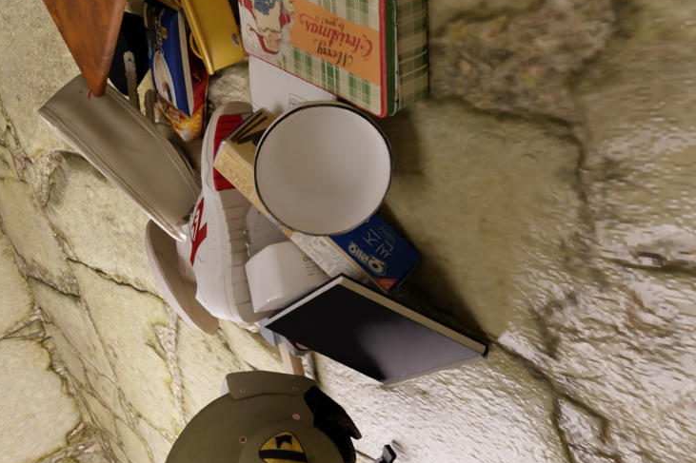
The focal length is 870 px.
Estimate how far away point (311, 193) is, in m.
0.79
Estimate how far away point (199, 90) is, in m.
1.04
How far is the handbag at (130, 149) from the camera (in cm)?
106.0
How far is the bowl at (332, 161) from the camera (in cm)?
74.4
